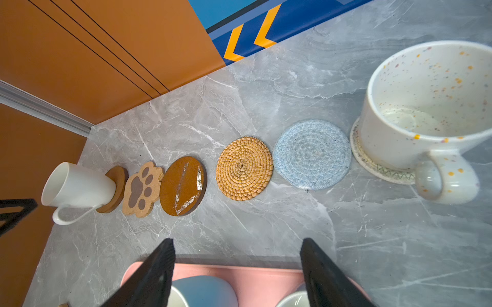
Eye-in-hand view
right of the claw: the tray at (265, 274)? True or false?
True.

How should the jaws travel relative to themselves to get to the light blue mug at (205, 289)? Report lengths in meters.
To bring the fingertips to the light blue mug at (205, 289), the gripper must move 0.035 m left, 0.122 m down and 0.040 m forward.

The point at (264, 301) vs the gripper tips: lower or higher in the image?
The point at (264, 301) is lower in the image.

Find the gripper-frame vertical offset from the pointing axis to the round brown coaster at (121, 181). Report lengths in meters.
In the gripper's own frame, the vertical correction needed to align with the round brown coaster at (121, 181) is 0.169 m down.

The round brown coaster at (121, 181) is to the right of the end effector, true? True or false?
False.

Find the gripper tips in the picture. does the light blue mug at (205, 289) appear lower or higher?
The light blue mug at (205, 289) is lower in the picture.

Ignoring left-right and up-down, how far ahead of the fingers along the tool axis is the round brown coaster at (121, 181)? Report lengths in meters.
In the pointing direction, the distance still to close between the jaws and the round brown coaster at (121, 181) is 0.286 m.

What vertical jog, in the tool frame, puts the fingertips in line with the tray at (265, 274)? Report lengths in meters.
For the arm to point straight at the tray at (265, 274), its up/down shift in the gripper frame is 0.151 m down.

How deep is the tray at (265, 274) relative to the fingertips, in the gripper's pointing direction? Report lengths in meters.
Depth-wise, along the approach, the tray at (265, 274) lies in front of the fingers by 0.070 m.

